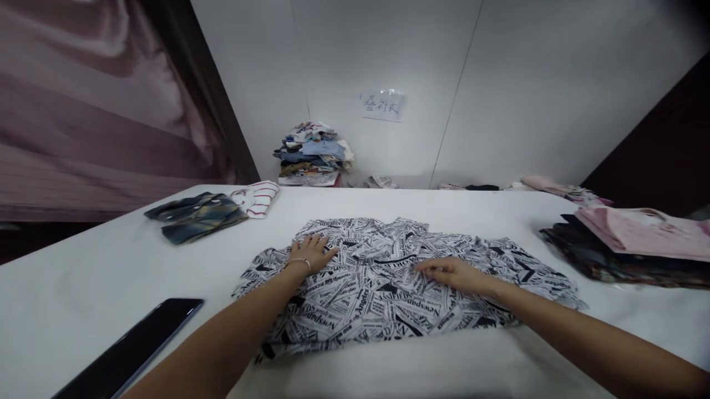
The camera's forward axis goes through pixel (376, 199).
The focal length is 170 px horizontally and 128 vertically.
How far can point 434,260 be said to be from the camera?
1.154ft

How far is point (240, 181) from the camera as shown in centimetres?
172.6

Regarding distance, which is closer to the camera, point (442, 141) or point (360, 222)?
point (360, 222)

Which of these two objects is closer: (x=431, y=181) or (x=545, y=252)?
(x=545, y=252)

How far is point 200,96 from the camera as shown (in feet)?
4.205

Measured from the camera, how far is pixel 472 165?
1579mm

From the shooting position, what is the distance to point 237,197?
69.2 centimetres

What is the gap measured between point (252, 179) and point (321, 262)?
5.388 feet

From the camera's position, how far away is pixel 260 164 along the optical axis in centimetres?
148.7

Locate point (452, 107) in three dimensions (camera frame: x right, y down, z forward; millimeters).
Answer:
(544, -879, 1234)

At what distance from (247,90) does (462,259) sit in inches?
67.16

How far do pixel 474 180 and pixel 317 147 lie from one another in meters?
1.492

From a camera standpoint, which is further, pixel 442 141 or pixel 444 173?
pixel 444 173

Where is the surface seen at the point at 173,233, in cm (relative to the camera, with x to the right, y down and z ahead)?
(-56.6, 12.2, 47.9)

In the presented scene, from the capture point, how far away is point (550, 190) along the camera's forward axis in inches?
65.73

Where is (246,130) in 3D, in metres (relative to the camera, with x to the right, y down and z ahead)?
(-0.983, -0.700, 1.303)

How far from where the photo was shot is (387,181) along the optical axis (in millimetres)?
1553

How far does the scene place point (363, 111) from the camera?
1225 millimetres

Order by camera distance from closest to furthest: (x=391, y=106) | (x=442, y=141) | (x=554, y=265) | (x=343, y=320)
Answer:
(x=343, y=320), (x=554, y=265), (x=391, y=106), (x=442, y=141)

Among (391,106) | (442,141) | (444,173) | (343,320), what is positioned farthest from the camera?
(444,173)

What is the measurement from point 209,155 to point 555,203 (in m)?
2.256

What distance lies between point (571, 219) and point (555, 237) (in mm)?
86

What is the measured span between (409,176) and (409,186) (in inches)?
4.77
